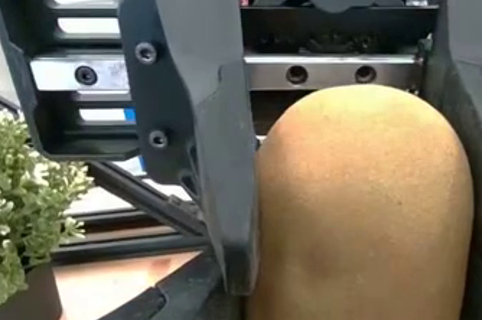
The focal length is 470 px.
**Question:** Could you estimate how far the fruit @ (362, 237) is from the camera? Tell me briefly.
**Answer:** The camera is 8.1 cm from the fruit @ (362, 237).

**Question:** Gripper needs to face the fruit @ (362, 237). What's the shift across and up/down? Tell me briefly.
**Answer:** I'd say 0.1 cm right and 1.6 cm up.

